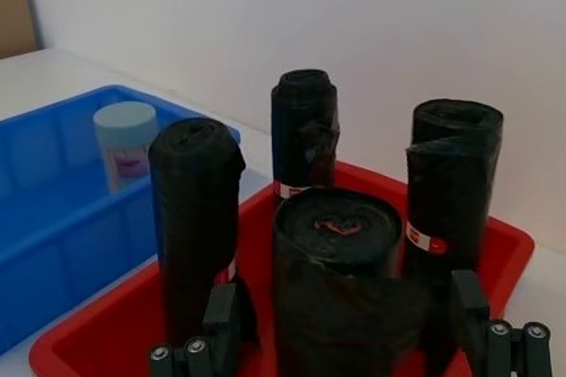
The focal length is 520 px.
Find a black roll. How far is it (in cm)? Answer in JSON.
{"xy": [304, 97], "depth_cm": 30.2}
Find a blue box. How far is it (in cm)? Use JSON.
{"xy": [33, 176], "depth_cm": 46.0}
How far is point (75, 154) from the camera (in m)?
0.491
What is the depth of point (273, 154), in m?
0.325
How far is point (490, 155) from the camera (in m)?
0.262
